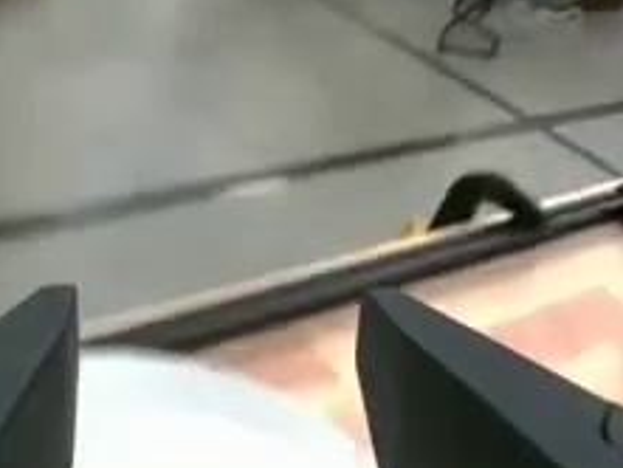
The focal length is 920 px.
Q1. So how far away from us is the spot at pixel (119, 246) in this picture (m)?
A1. 2.08

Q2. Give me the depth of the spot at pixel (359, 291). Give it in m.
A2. 0.62

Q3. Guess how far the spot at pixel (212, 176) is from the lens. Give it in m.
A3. 2.45

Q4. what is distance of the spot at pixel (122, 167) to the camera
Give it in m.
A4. 2.35

